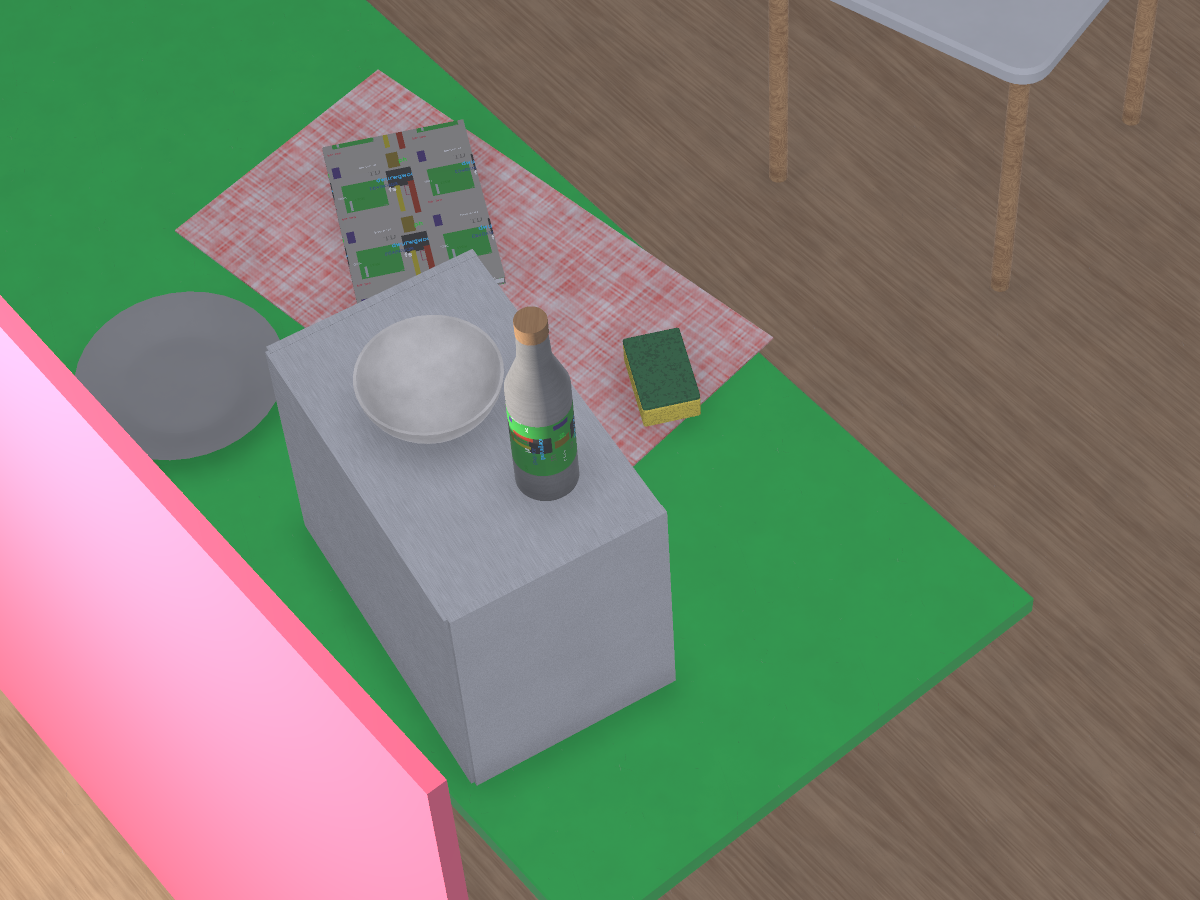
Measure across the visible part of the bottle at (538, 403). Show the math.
Actual span ≈ 5.9 cm
Endpoints: (506, 407), (572, 399)
Apparent span = √((572 - 506)² + (407 - 399)²) = 66 px
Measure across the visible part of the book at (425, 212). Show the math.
Actual span ≈ 16.4 cm
Endpoints: (341, 231), (484, 199)
Apparent span = √((484 - 341)² + (231 - 199)²) = 147 px
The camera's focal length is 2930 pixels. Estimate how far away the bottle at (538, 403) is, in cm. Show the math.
Depth = focal length · actual span / apparent span = 2930 · 5.9 / 66 = 261.9 cm
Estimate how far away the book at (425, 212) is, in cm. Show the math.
Depth = focal length · actual span / apparent span = 2930 · 16.4 / 147 = 326.9 cm
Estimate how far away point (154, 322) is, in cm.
320.9
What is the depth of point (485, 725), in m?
2.786
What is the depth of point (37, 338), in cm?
262.5
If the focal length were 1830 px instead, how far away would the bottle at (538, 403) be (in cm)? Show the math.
Depth = focal length · actual span / apparent span = 1830 · 5.9 / 66 = 163.6 cm
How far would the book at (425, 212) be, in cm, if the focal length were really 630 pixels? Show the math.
Depth = focal length · actual span / apparent span = 630 · 16.4 / 147 = 70.3 cm
